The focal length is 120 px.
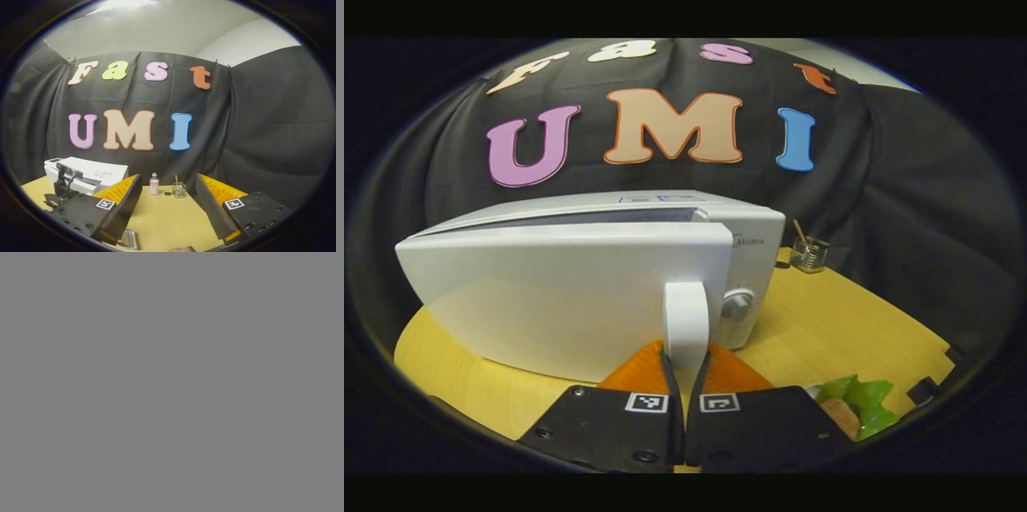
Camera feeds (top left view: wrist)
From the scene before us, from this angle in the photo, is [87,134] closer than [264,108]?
No

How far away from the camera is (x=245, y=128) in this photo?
2.355 feet

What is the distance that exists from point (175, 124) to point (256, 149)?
64.3cm

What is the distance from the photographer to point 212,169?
905 millimetres

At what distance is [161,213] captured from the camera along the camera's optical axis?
1.424ft

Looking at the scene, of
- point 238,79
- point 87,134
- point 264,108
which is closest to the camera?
point 264,108

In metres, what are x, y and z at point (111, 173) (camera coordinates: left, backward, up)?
(0.285, -0.461, -0.263)

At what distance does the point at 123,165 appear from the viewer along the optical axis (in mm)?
754

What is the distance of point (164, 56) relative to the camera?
36.99 inches

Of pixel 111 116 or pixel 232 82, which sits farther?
pixel 232 82

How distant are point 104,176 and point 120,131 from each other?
1.395 feet

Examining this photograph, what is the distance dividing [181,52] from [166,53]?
1920 mm

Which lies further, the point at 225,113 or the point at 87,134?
the point at 225,113

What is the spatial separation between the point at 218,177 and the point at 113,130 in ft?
3.297

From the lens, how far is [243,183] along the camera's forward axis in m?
0.580

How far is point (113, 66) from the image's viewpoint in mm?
826

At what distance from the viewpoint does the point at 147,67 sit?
878mm

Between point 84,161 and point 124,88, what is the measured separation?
2.242ft

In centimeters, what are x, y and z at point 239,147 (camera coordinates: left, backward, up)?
(-55.5, -72.9, -18.4)

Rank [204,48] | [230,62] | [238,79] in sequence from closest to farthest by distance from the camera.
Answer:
[238,79] → [230,62] → [204,48]

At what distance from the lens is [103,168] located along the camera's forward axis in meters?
0.492

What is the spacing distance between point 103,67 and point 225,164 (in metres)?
1.521

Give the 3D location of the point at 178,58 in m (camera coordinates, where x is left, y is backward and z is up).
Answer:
(-0.100, -0.953, 0.784)
